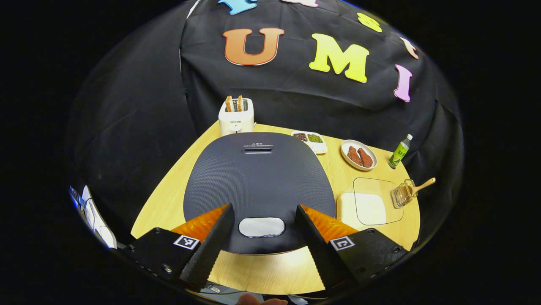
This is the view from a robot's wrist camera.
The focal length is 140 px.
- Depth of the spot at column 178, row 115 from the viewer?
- 65.6 centimetres
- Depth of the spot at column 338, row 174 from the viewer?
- 41.8 centimetres
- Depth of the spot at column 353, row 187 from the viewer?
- 37.0 centimetres
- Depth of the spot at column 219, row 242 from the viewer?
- 8.8 centimetres
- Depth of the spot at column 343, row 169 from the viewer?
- 43.9 centimetres
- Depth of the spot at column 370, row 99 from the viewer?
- 53.5 centimetres
